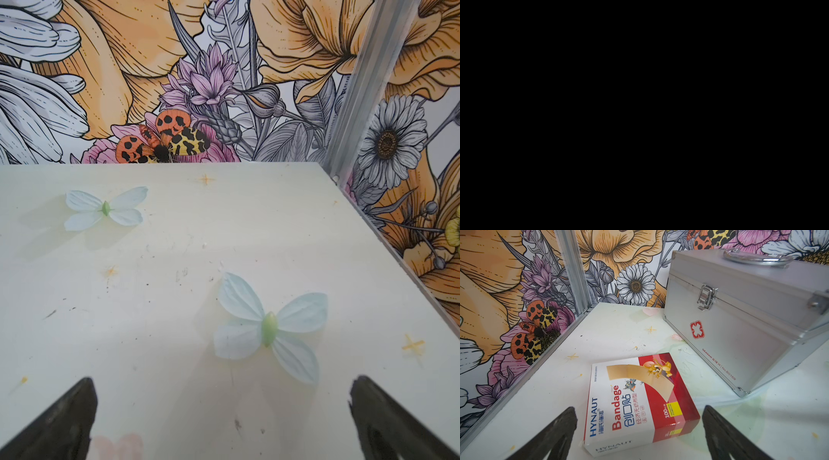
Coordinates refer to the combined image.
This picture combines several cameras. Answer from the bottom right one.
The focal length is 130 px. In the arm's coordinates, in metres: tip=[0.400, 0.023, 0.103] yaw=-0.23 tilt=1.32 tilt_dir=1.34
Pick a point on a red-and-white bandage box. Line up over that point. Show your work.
Red-and-white bandage box: at (639, 401)
Going straight down, the gripper lands at: (640, 446)
Error right in the picture ≈ -0.001 m
Error up in the picture ≈ 0.038 m
Picture right, in the arm's axes = (cos(yaw), sin(yaw)) = (cos(-0.23), sin(-0.23)) = (0.974, -0.228)
Picture up, in the arm's axes = (-sin(yaw), cos(yaw)) = (0.228, 0.974)
Move = error right × picture right + error up × picture up = -0.001 × (0.974, -0.228) + 0.038 × (0.228, 0.974) = (0.008, 0.037) m
New position = tip + move = (0.400, 0.023) + (0.008, 0.037) = (0.408, 0.060) m
Distance to move = √(0.008² + 0.037²) = 0.038 m
Lined up to begin with (within 0.02 m)? 0.038 ≥ 0.02, so no
